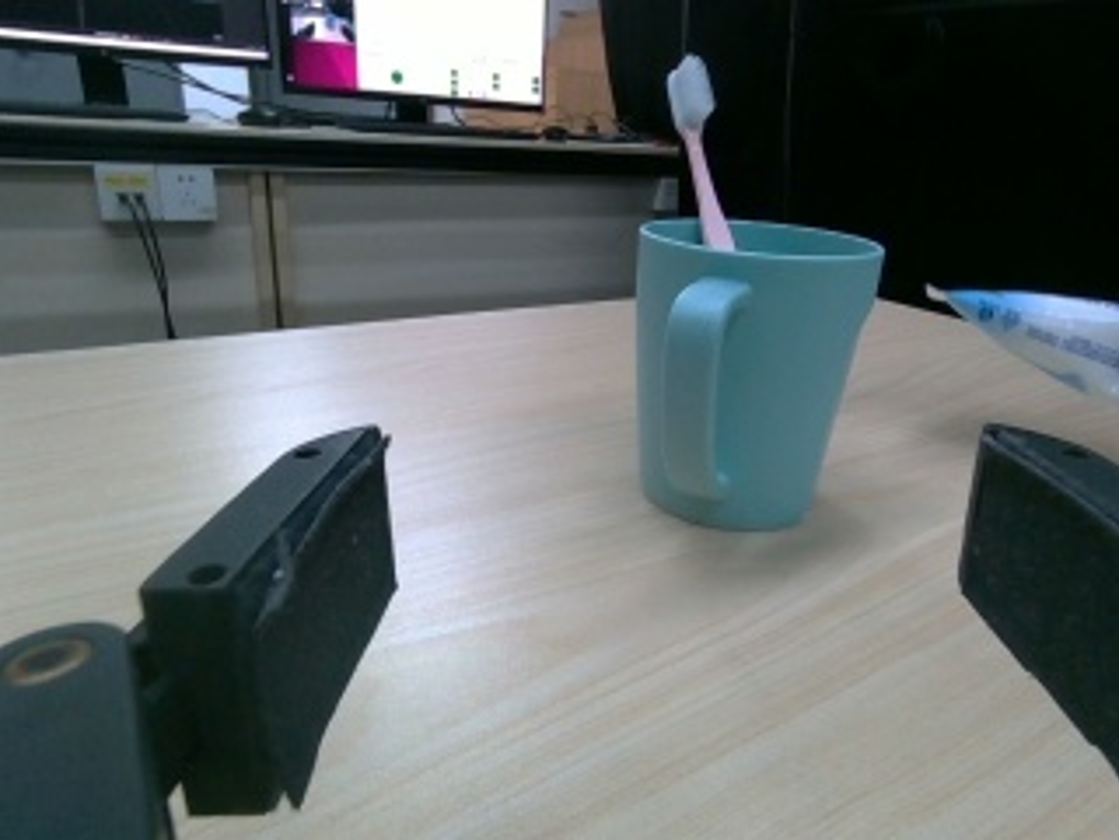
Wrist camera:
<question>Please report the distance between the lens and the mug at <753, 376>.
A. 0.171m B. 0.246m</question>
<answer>B</answer>
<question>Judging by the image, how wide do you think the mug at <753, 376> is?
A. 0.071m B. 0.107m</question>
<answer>A</answer>
